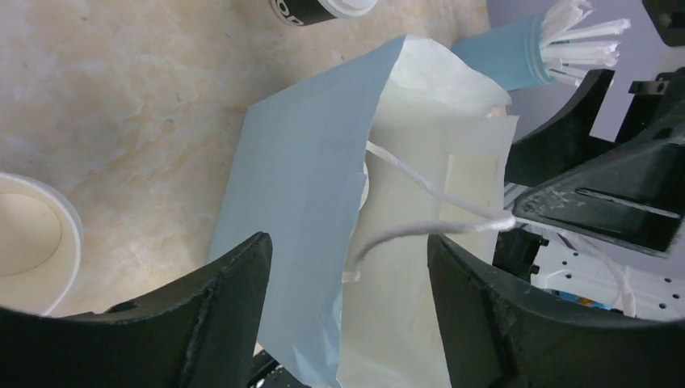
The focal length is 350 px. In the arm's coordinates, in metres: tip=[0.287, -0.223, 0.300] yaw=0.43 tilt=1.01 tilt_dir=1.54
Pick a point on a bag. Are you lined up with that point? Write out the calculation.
Bag: at (407, 90)
Where the gripper would land, going straight down: (196, 209)
Error right in the image: about 0.090 m
Error up in the image: about 0.092 m
Image right, in the arm's axes = (cos(yaw), sin(yaw)) = (cos(0.43), sin(0.43)) = (0.909, 0.417)
Image up, in the arm's axes = (-sin(yaw), cos(yaw)) = (-0.417, 0.909)
Move = error right * image right + error up * image up = 0.090 * (0.909, 0.417) + 0.092 * (-0.417, 0.909) = (0.043, 0.121) m
Target = tip + move = (0.287, -0.223) + (0.043, 0.121) = (0.330, -0.102) m
Length of the move = sqrt(0.043^2 + 0.121^2) = 0.128 m
Lined up (within 0.02 m)? 0.128 >= 0.02, so no
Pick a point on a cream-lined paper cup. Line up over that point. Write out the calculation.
Cream-lined paper cup: at (41, 229)
Where the gripper would land, going straight down: (196, 209)
Error right in the image: about -0.125 m
Error up in the image: about -0.010 m
Image right, in the arm's axes = (cos(yaw), sin(yaw)) = (cos(0.43), sin(0.43)) = (0.909, 0.417)
Image up, in the arm's axes = (-sin(yaw), cos(yaw)) = (-0.417, 0.909)
Move = error right * image right + error up * image up = -0.125 * (0.909, 0.417) + (-0.010) * (-0.417, 0.909) = (-0.109, -0.061) m
Target = tip + move = (0.287, -0.223) + (-0.109, -0.061) = (0.178, -0.284) m
Length of the move = sqrt((-0.109)^2 + (-0.061)^2) = 0.125 m
Already lined up (within 0.02 m)? 0.125 >= 0.02, so no
